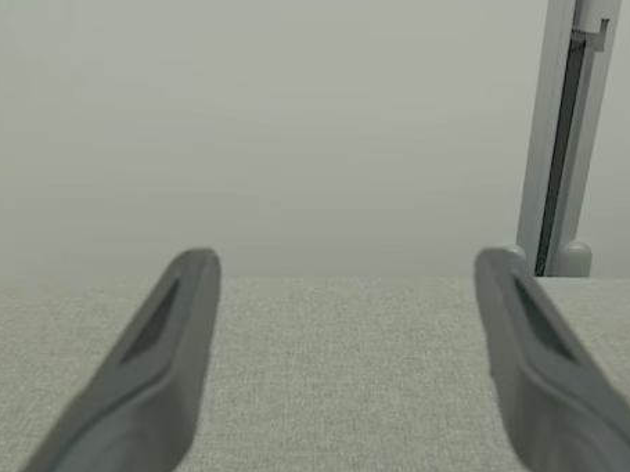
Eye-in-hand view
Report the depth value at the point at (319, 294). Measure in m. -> approximately 0.474 metres
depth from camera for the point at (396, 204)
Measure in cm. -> approximately 81.2 centimetres
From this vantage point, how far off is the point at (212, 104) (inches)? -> approximately 30.4 inches
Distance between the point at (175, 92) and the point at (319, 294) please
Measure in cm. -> approximately 38.8 centimetres
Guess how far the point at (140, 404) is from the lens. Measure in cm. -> approximately 7.7 centimetres
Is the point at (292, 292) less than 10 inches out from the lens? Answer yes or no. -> no
